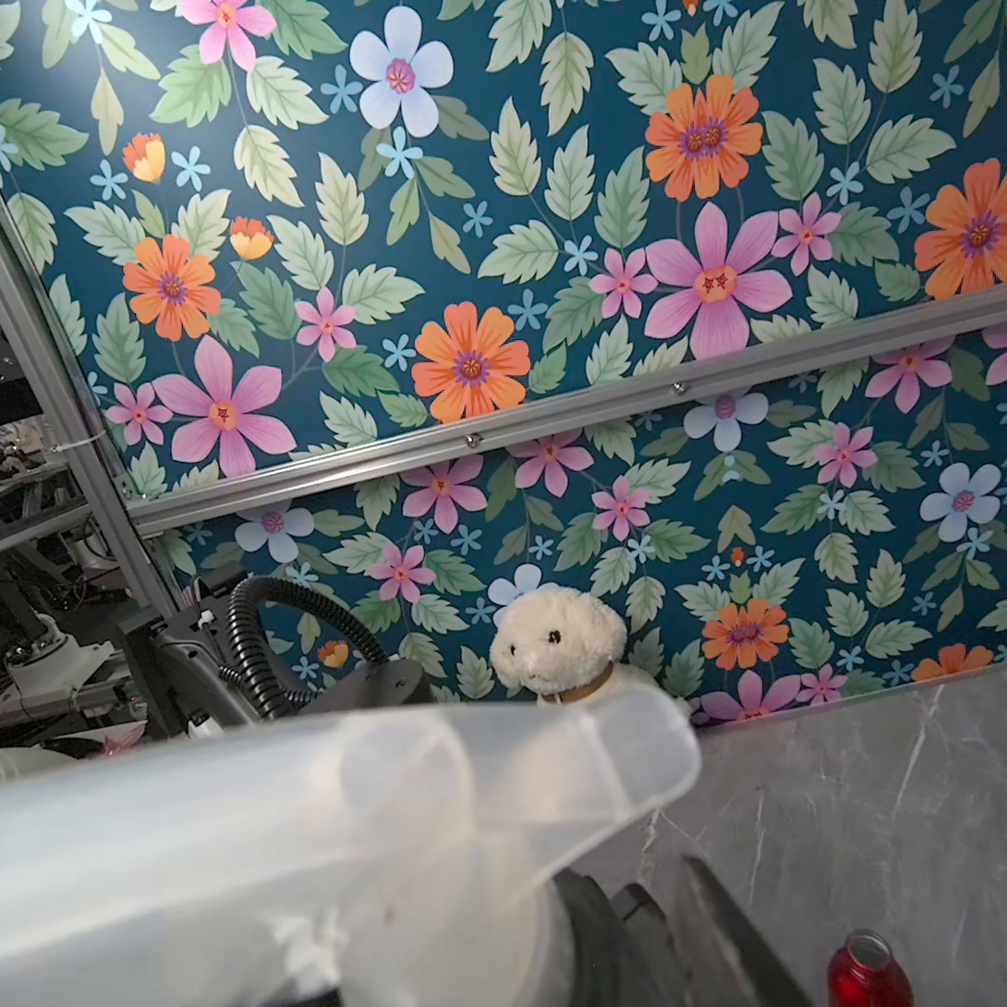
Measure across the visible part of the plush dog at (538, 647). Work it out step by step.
Real size ≈ 15.2 cm
Opposite edges: (490, 658), (625, 629)
Size in pixels = √((625 - 490)² + (658 - 629)²) = 138 px
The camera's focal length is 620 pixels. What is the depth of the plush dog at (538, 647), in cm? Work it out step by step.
Distance from the camera = focal length × real size / size in pixels = 620 × 15.2 / 138 = 68.3 cm
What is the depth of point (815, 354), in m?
0.608
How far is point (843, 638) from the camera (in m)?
0.750
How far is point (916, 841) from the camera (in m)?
0.564
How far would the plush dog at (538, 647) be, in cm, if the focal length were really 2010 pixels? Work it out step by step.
Distance from the camera = focal length × real size / size in pixels = 2010 × 15.2 / 138 = 221.4 cm
